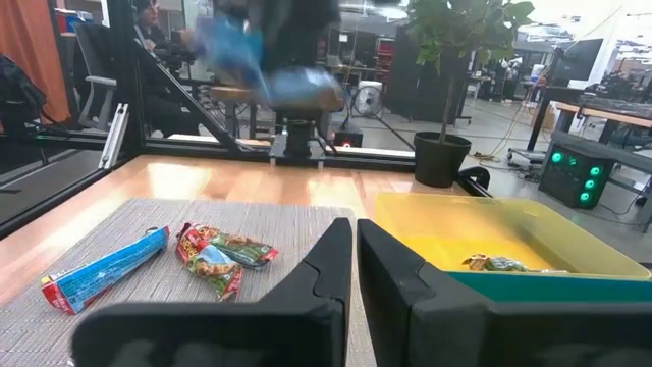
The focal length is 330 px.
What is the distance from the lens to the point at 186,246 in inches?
14.78

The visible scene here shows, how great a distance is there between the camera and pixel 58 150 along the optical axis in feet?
2.298

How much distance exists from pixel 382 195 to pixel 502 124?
5.110 metres

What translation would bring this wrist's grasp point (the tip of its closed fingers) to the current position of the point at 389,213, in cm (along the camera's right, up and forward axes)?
(8.3, -2.5, 36.1)

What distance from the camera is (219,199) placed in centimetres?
55.0

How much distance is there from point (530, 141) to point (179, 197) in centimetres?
482.0

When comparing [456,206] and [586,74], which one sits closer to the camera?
[456,206]

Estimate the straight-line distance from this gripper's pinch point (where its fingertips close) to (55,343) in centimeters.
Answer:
29.4

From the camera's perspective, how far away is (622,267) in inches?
13.75

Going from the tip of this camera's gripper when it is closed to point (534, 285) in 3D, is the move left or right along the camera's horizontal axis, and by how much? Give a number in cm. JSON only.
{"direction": "right", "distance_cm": 18.7}

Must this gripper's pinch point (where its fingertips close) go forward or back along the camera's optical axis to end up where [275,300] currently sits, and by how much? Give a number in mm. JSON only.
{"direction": "back", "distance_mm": 51}

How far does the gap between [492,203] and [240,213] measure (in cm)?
38.1

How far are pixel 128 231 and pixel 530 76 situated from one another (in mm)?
5280

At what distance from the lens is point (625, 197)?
3.093 m

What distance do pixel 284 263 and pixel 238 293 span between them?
71 mm

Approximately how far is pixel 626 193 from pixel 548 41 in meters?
2.220

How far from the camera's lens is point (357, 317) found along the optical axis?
320 millimetres

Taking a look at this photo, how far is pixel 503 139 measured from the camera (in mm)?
4668

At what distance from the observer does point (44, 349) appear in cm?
25.4

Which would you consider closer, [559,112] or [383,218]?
[383,218]

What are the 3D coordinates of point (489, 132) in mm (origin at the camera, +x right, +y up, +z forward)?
(2442, 755, 4843)

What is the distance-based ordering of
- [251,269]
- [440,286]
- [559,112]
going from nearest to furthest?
1. [440,286]
2. [251,269]
3. [559,112]

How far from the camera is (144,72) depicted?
67.7cm

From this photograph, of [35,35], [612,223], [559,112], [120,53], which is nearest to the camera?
[120,53]

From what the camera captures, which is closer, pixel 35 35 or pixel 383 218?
pixel 383 218

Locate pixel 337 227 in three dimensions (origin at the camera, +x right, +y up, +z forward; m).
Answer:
(0.004, -0.013, 0.097)

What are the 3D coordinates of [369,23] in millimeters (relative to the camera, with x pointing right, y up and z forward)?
(656, 2313, 4770)
